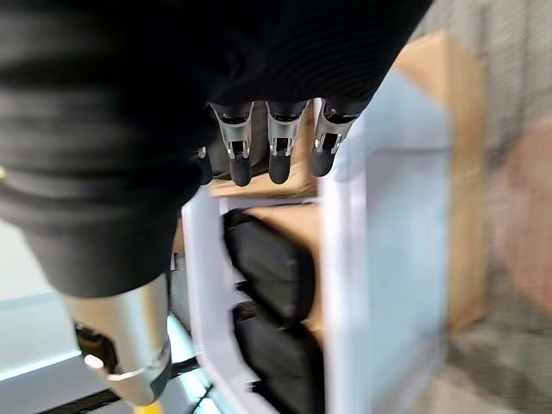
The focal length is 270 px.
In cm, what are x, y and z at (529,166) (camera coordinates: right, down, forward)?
(33.4, -6.9, 33.8)

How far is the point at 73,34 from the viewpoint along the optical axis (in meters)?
0.037

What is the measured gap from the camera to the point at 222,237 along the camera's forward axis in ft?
1.405

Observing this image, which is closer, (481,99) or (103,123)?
(103,123)

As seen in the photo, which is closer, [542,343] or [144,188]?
[144,188]

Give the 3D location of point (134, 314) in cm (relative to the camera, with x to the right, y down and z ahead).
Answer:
(-3.1, 2.2, 6.6)

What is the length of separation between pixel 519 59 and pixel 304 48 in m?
0.442

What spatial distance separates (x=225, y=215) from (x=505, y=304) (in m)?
0.415

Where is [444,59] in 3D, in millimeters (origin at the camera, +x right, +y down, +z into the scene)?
(192, -171, 286)

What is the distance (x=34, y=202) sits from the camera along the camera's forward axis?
50 millimetres

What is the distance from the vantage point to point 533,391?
356mm

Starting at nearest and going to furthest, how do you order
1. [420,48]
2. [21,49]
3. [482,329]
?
[21,49], [420,48], [482,329]

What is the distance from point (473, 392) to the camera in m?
0.418

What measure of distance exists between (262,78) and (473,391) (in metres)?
0.565

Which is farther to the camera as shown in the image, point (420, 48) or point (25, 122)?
point (420, 48)

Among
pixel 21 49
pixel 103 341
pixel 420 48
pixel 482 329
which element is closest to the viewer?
pixel 21 49

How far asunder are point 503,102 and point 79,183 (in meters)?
0.483

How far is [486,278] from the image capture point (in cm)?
39.0

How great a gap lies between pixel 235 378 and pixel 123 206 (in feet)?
1.356

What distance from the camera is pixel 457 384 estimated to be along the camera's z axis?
43.7 centimetres

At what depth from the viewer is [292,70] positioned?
0.219 ft

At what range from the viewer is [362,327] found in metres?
0.194

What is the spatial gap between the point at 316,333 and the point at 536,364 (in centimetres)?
32.0
